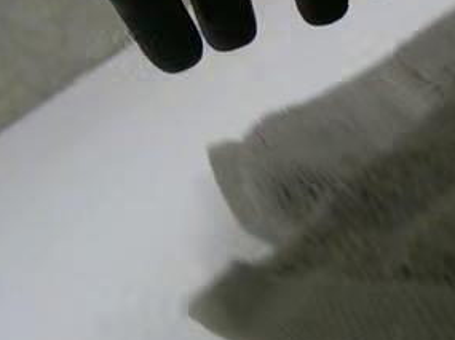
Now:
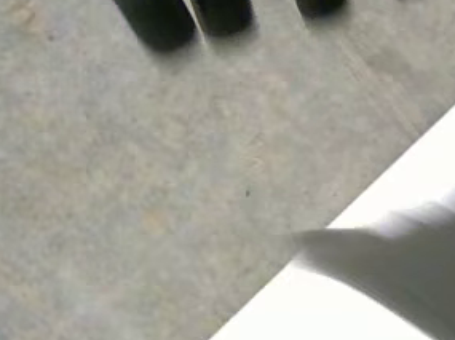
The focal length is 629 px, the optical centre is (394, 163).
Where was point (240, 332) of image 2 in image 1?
out of view
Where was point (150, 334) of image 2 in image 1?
out of view
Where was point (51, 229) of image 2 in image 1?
out of view
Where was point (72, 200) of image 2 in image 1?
out of view
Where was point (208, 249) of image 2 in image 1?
out of view
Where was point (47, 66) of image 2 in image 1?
out of view
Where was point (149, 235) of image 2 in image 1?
out of view
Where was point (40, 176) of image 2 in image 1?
out of view
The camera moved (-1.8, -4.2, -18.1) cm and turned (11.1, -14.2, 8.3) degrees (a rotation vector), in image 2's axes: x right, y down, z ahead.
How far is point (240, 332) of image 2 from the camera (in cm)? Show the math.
In image 1: out of view, so can't triangulate
Depth by eye ≈ 70.3 cm
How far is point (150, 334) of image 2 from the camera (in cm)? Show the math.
In image 1: out of view, so can't triangulate
Depth by eye ≈ 74.8 cm
